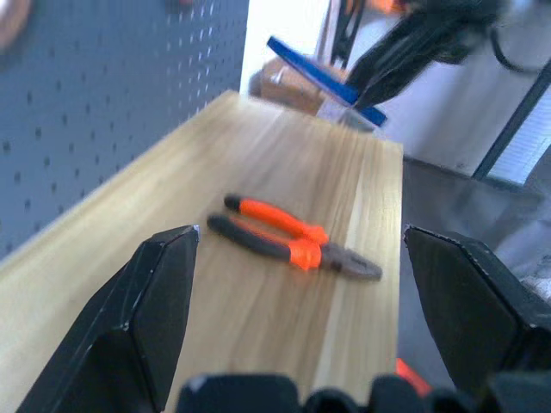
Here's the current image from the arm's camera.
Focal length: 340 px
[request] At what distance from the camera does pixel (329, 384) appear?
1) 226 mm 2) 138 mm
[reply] 1) 226 mm
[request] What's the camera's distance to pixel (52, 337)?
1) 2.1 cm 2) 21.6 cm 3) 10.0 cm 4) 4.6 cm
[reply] 2) 21.6 cm
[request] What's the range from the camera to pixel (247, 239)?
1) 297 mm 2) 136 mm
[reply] 1) 297 mm
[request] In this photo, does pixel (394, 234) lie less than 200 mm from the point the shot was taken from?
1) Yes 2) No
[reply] 2) No
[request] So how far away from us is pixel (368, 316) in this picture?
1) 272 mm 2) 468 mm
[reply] 1) 272 mm
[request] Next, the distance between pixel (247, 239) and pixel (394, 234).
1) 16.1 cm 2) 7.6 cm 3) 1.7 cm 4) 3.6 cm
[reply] 1) 16.1 cm
